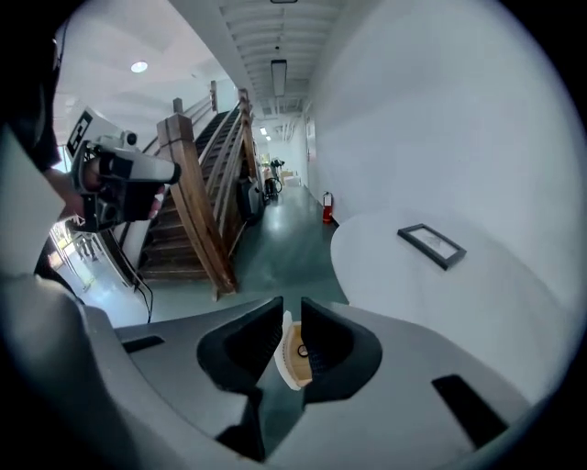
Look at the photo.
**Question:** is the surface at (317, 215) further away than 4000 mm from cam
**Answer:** Nope

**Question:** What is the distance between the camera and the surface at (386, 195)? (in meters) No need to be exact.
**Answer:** It's roughly 0.82 m from the lens.

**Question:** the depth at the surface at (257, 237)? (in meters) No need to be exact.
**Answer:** I'd estimate 1.85 m.

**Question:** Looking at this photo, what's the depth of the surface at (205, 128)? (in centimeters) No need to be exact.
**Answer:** Estimated at 271 cm.

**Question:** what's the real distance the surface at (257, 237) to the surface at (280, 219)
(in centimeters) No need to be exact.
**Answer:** About 58 cm.

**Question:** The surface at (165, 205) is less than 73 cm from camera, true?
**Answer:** Nope

